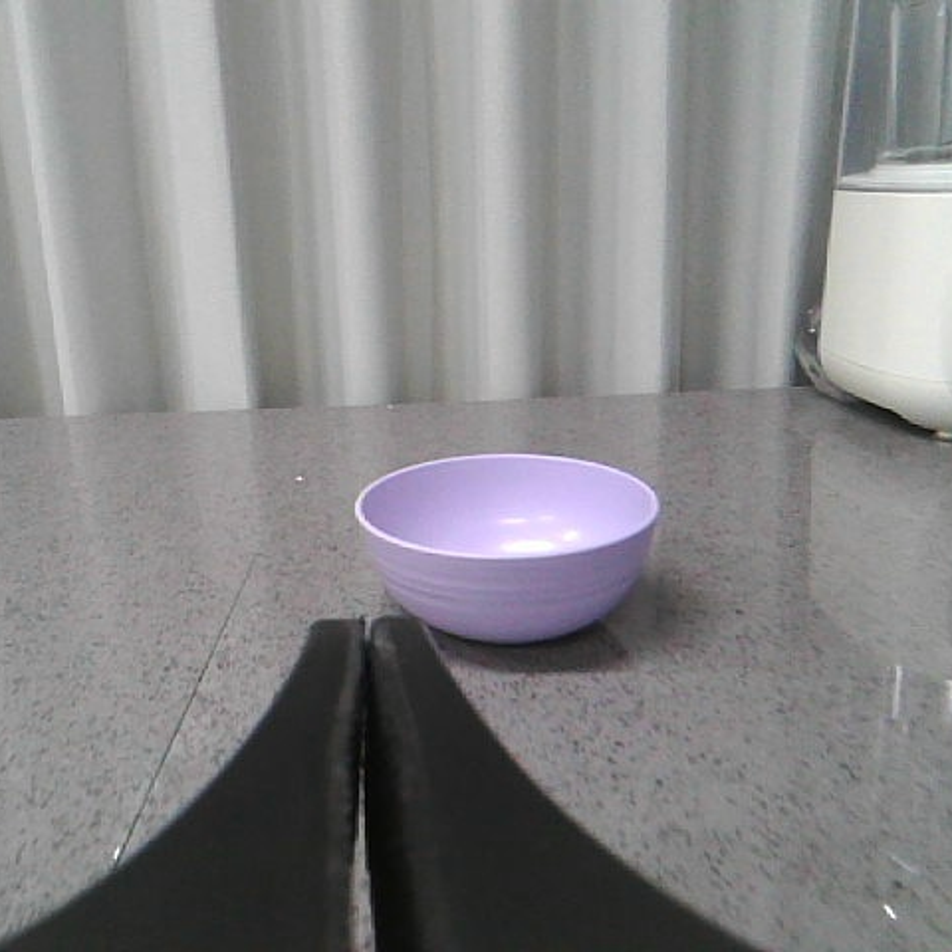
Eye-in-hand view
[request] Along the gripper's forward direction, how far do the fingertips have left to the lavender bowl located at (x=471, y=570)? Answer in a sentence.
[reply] The remaining forward travel before the fingers are even with the lavender bowl located at (x=471, y=570) is 9.2 in.
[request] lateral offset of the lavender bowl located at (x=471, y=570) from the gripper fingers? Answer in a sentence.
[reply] To line the gripper up with the lavender bowl located at (x=471, y=570), it needs to move 1.6 in to the right.
